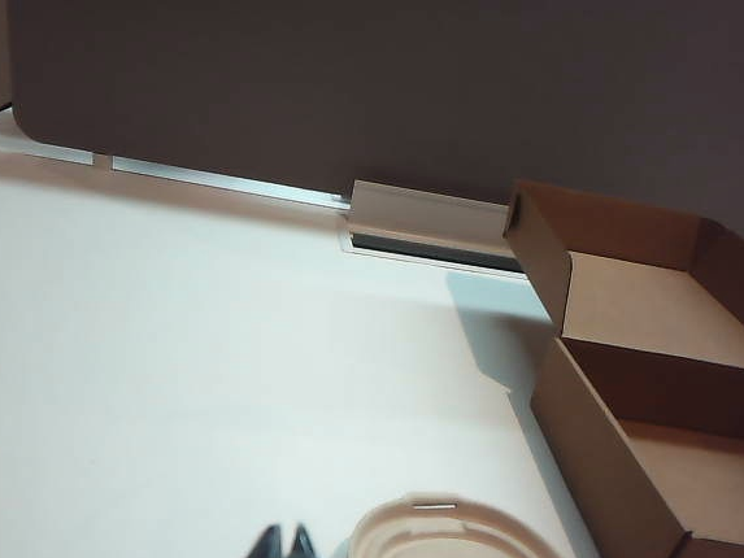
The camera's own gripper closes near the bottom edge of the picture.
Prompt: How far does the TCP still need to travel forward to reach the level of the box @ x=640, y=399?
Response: 30.5 centimetres or so.

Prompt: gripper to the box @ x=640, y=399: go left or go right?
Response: Right, no doubt.

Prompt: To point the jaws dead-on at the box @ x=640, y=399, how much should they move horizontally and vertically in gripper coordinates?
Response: Shift 23.4 centimetres right and 20.0 centimetres down.

